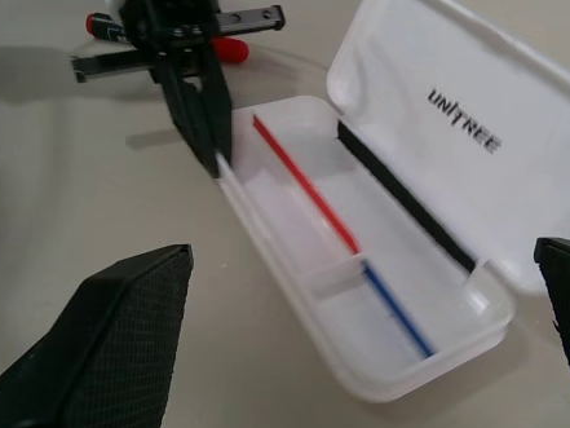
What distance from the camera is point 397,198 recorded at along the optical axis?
0.983ft

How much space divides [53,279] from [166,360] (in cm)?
19.9

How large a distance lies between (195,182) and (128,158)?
4.5 centimetres

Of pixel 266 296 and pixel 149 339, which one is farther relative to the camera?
pixel 266 296

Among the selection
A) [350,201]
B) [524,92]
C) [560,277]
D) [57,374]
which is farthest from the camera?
[350,201]

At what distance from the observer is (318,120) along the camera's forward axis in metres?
0.35

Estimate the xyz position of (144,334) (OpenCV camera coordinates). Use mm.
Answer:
(-21, 18, 78)

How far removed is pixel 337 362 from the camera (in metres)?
0.23

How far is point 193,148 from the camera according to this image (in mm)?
293

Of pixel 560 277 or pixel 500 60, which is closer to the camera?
pixel 560 277

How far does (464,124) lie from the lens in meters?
0.26

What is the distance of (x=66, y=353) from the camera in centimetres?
6.4

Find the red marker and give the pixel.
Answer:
(229,45)

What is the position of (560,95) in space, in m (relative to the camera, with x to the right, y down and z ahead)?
(0.118, -0.051, 0.211)

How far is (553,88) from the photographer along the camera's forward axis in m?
0.21

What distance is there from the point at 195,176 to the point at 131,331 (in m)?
0.24

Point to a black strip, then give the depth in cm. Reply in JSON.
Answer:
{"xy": [402, 198], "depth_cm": 29.6}

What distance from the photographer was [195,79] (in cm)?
30.1

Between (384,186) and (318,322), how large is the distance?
10.5cm
